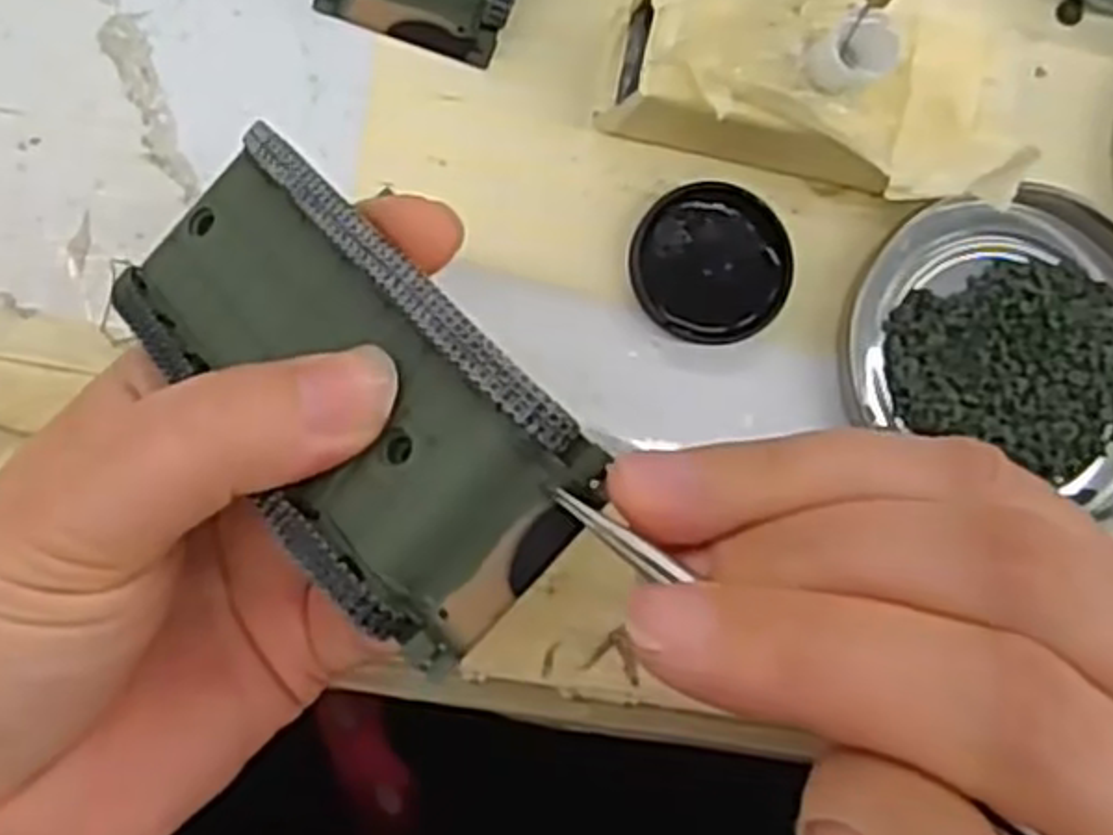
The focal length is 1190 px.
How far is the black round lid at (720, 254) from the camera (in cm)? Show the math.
Opposite edges: (627, 263), (793, 263)
Actual span ≈ 3.8 cm
Span in the image = 793 − 627 = 166 px
Distance from the camera = focal length × actual span ÷ span in the image = 1190 × 3.8 ÷ 166 = 27.2 cm
